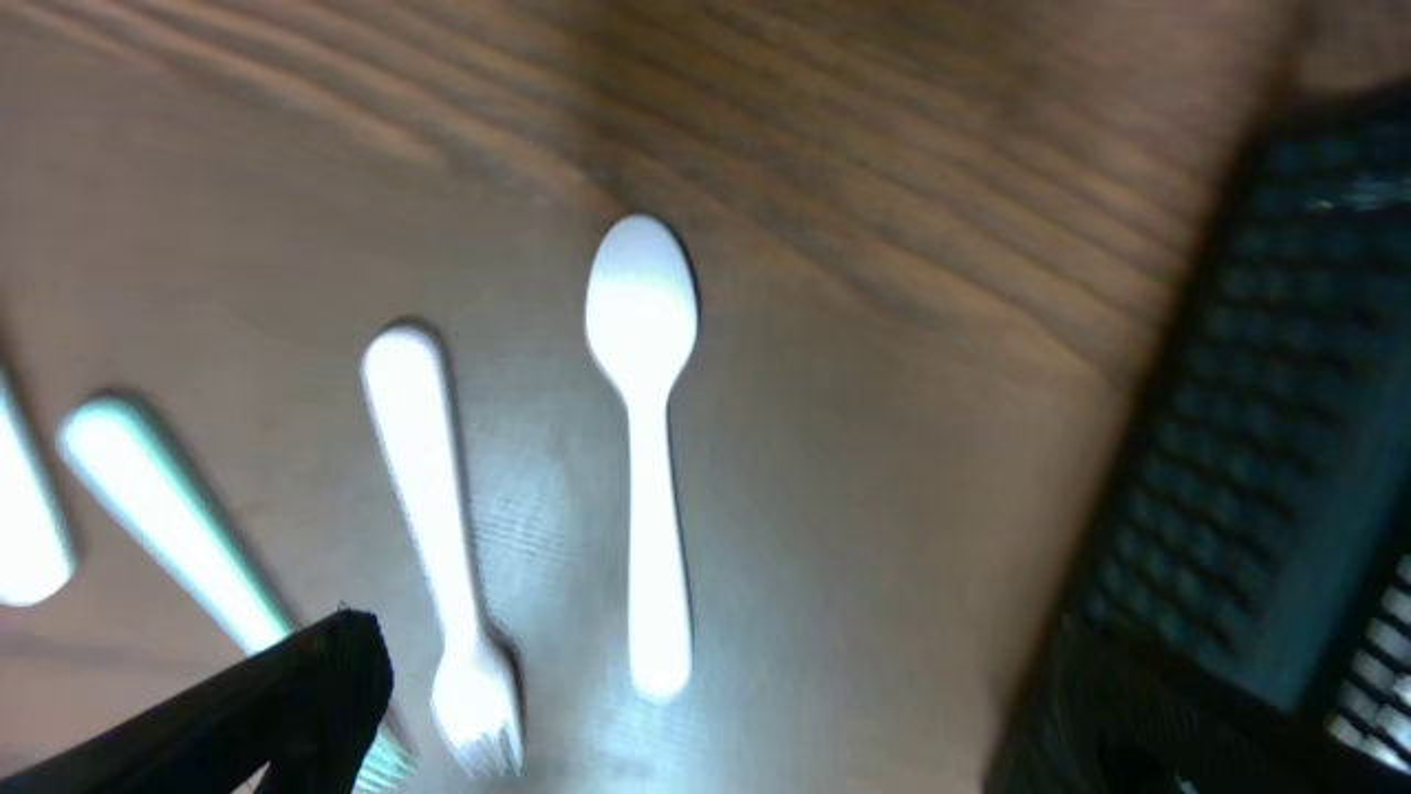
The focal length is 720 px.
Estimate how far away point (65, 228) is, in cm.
20.6
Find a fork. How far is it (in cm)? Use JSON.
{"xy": [404, 360], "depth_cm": 21.9}
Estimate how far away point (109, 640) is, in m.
0.236
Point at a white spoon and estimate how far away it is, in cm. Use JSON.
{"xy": [640, 312], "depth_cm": 21.8}
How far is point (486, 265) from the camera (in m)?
0.217
